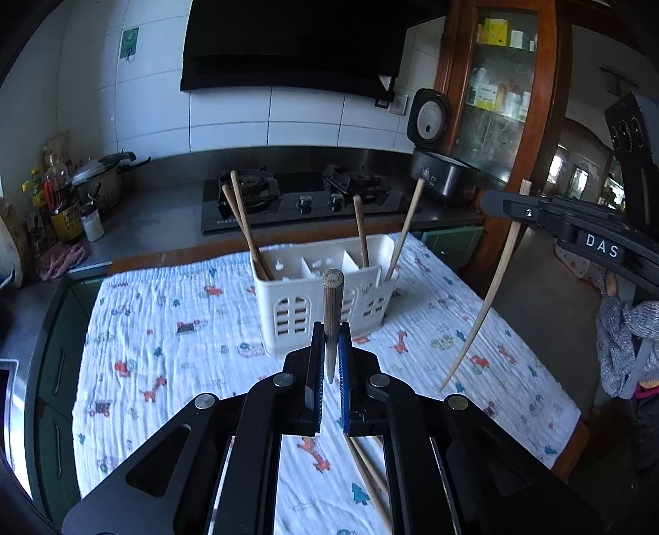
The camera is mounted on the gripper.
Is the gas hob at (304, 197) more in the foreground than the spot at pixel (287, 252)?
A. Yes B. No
B
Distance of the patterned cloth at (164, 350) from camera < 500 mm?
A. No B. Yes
B
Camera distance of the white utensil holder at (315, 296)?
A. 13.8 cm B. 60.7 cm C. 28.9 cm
C
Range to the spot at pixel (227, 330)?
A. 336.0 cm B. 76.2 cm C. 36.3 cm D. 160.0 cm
C
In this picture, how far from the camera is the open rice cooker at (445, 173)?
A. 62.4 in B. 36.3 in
B
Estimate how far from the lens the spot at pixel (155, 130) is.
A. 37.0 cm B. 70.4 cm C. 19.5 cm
B
